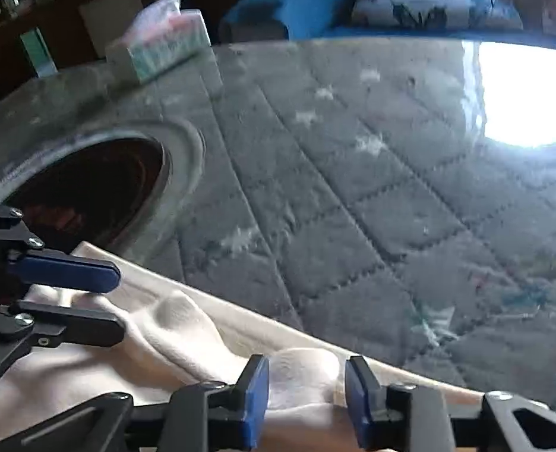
(1) Work out how far the tissue box at (160, 44) is from the camera's viewpoint.
[a] 20.8 in
[b] 13.4 in
[c] 8.7 in
[d] 5.6 in
Solution: [a]
(2) Work out how far the garment at (186, 341) is from the camera's viewpoint.
[a] 6.9 in
[b] 4.1 in
[c] 1.4 in
[d] 2.4 in
Solution: [a]
(3) Work out how far the spot at pixel (288, 363) is from the camera's viewpoint.
[a] 1.5 in
[b] 3.0 in
[c] 6.0 in
Solution: [c]
(4) Work out how far the spot at pixel (306, 9) is from the camera's viewpoint.
[a] 28.3 in
[b] 51.2 in
Solution: [b]
